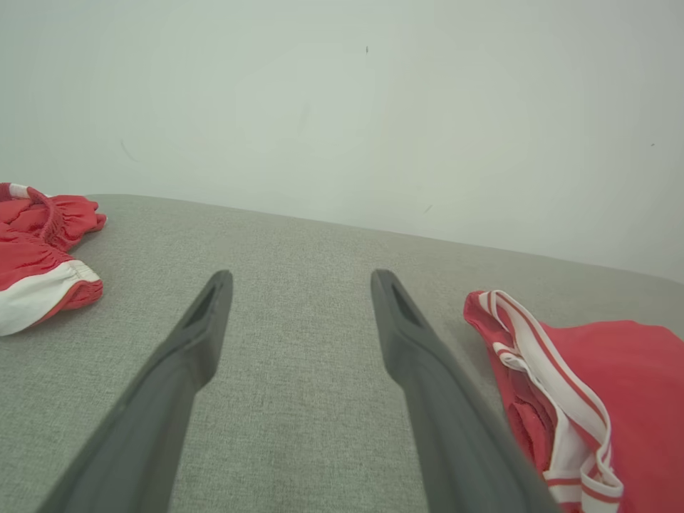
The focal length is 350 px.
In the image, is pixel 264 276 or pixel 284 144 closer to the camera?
pixel 264 276

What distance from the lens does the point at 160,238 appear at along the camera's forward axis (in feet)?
1.16

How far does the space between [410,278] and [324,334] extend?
0.14m

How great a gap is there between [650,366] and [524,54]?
53.2cm

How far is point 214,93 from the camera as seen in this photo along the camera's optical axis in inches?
22.40

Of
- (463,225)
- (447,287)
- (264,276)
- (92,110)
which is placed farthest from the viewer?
(463,225)

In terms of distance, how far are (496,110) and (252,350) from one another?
0.60 metres

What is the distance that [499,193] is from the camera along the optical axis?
69.3 cm

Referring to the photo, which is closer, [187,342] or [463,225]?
[187,342]

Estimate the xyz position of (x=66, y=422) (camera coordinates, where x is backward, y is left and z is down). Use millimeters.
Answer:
(-170, 157, 95)

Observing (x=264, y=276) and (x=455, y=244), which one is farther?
(x=455, y=244)

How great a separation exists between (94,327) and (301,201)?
1.552 ft

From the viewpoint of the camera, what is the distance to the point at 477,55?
1.938ft

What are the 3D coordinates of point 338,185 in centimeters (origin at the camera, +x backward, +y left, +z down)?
(-65.5, 0.7, -13.3)

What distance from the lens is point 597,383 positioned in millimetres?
247

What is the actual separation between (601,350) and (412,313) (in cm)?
26.8

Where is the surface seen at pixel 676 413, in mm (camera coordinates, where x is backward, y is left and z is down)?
(-238, -222, 104)

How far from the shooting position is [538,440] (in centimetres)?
22.1

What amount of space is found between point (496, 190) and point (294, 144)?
1.275 feet

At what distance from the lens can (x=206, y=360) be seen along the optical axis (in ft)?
0.26

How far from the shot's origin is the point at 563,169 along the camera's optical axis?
2.252 feet

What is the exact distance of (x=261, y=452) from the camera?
0.18 meters

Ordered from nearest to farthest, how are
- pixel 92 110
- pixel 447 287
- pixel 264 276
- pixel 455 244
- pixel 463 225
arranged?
1. pixel 264 276
2. pixel 447 287
3. pixel 455 244
4. pixel 92 110
5. pixel 463 225
